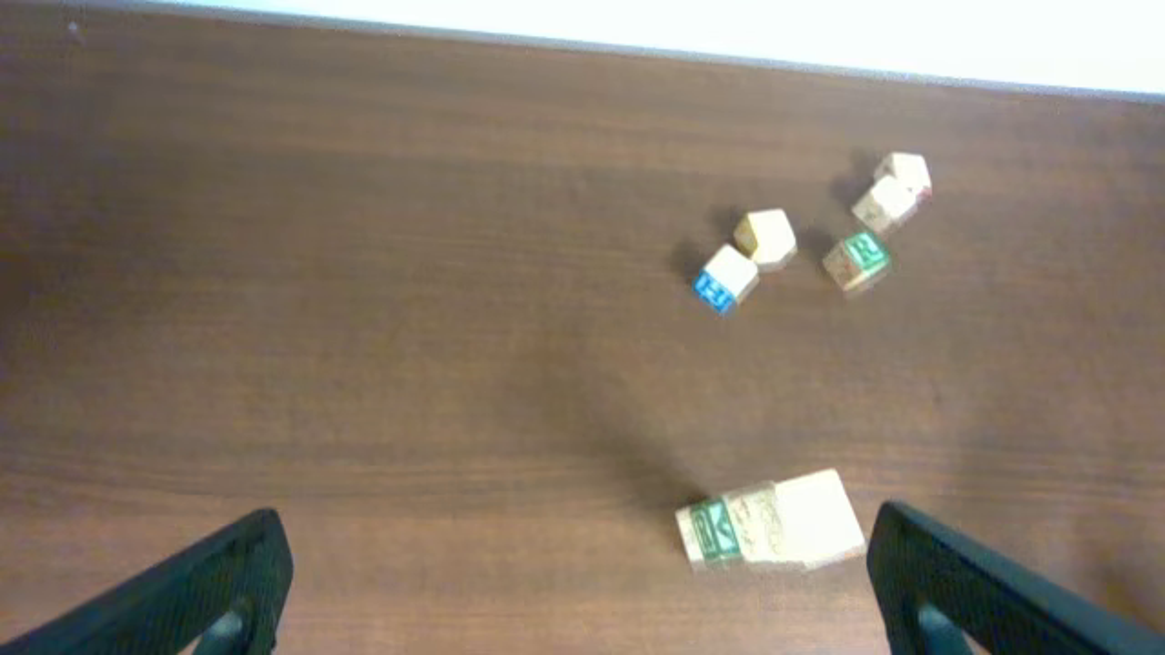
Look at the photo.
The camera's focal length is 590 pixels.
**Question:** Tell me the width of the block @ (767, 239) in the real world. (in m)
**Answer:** ~0.041 m

